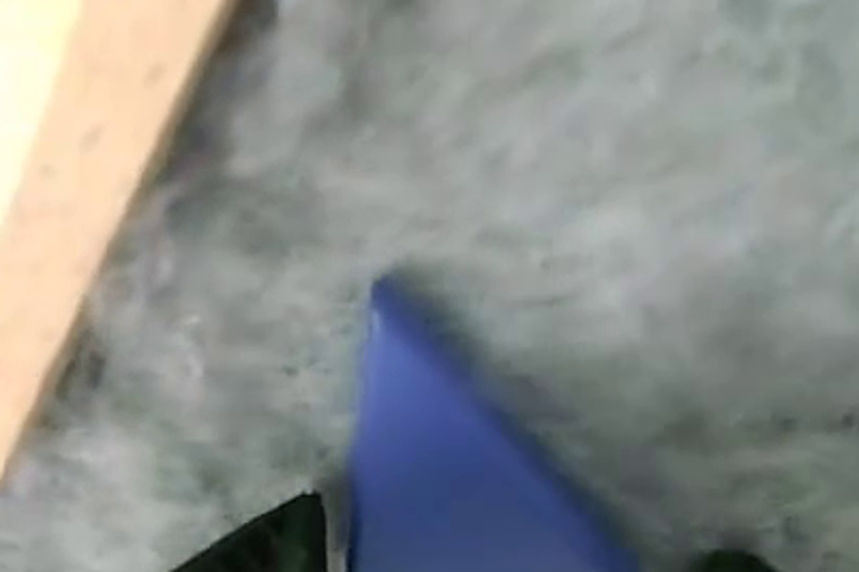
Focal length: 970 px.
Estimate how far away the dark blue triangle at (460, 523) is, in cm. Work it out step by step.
True size ≈ 3.4 cm
Opposite edges: (351, 513), (621, 538)
Size in the image = √((621 - 351)² + (538 - 513)²) = 271 px
Distance = focal length · true size / size in the image = 970 · 3.4 / 271 = 12.2 cm
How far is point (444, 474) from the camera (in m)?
0.117
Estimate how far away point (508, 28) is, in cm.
9.1
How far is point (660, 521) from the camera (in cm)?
11.8
